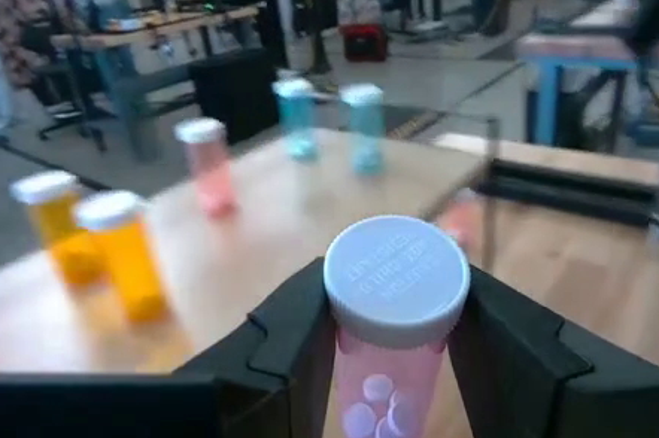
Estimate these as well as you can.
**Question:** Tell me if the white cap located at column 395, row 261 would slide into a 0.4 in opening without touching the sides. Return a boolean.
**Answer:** False

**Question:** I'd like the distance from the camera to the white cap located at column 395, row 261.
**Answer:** 9.0 cm

